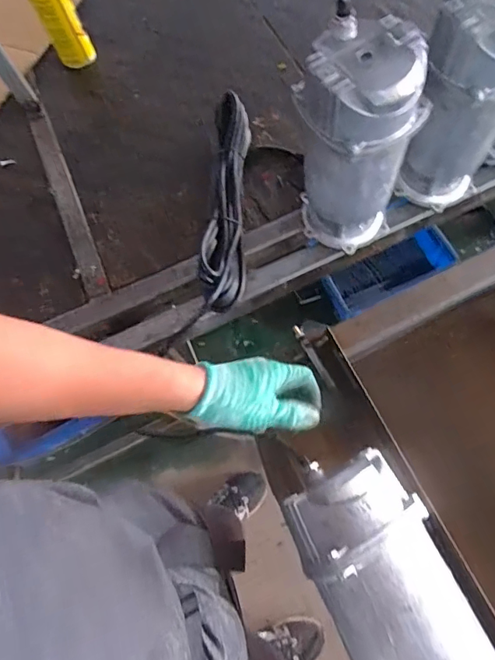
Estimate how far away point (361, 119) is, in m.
0.532
